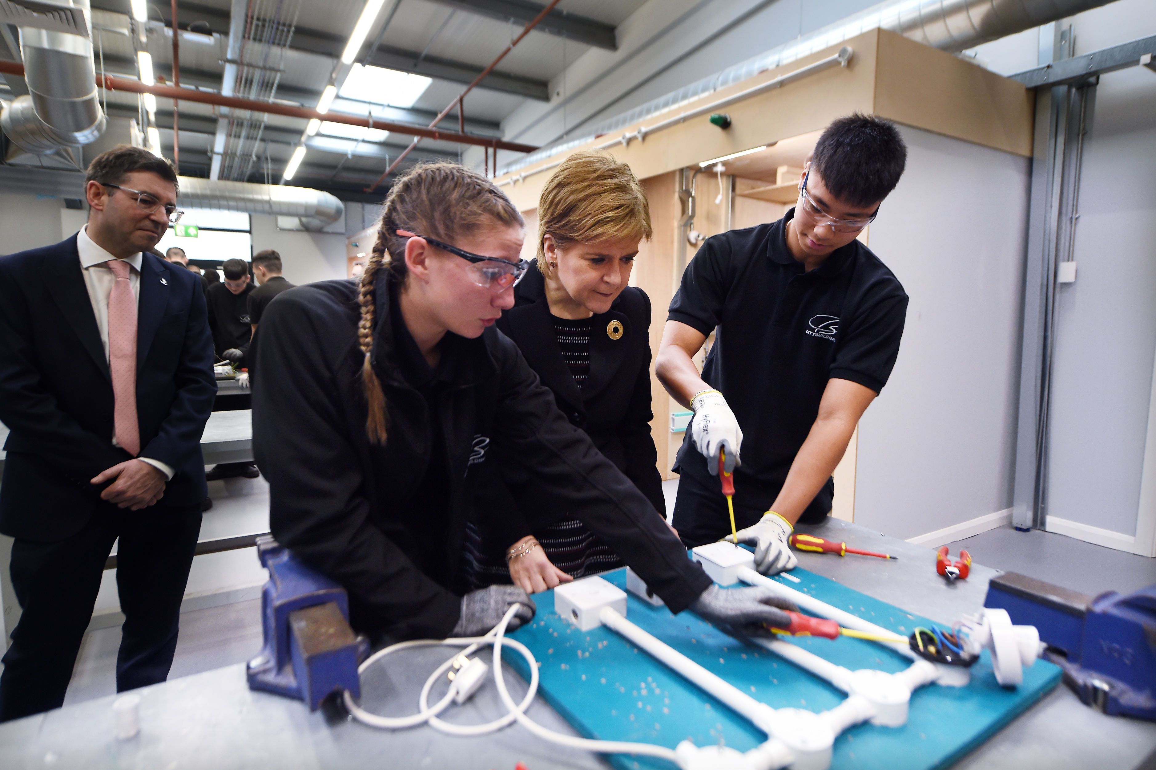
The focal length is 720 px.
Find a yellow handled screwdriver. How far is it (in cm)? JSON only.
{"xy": [727, 491], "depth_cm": 128.5}
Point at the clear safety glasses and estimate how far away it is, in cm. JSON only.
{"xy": [481, 265], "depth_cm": 98.2}
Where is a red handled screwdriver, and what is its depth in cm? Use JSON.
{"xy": [830, 547], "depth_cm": 122.0}
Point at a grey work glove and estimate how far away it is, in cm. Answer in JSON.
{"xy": [743, 609], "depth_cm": 89.4}
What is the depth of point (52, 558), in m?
1.47
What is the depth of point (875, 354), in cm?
132.8
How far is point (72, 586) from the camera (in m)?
1.50
